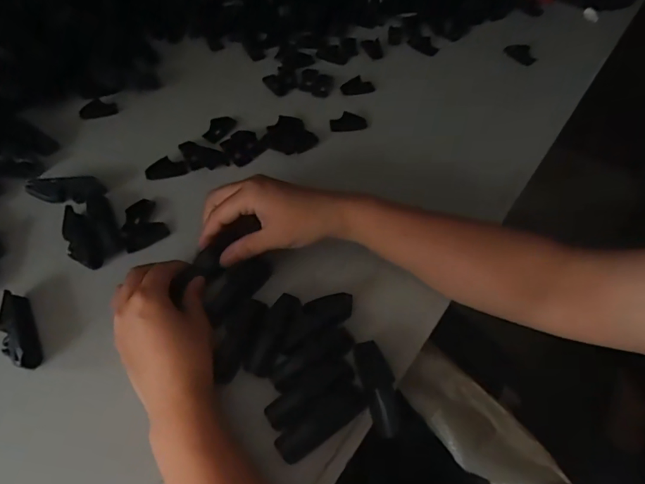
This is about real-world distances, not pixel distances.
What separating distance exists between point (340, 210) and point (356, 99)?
0.772 ft

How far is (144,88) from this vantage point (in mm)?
575

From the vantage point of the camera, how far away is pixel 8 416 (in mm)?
342

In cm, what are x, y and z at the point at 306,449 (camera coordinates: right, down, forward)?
(-1.2, 14.9, 33.9)

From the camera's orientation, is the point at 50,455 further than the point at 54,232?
No

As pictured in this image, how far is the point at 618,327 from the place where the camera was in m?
0.351

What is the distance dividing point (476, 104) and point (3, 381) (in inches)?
22.07

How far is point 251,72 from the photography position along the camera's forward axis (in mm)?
601

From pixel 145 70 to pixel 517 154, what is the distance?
45.7cm

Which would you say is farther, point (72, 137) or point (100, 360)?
point (72, 137)

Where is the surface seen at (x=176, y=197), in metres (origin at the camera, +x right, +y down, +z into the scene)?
(-0.147, -0.045, 0.468)

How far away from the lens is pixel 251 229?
0.404 meters

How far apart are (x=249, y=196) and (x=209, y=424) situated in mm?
176

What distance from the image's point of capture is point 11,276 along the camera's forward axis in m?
0.408

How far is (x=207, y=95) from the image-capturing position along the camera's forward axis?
1.830 ft

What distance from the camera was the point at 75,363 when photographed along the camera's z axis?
36.9 cm

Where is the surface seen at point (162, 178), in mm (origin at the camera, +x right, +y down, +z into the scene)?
(-168, -66, 488)

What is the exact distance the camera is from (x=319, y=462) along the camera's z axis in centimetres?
33.9

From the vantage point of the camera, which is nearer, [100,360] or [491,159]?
[100,360]

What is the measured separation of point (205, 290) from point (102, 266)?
4.09 inches

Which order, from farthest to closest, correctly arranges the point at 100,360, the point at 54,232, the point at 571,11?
the point at 571,11, the point at 54,232, the point at 100,360

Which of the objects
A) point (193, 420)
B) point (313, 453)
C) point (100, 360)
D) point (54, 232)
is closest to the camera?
point (193, 420)

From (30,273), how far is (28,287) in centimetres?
1.4
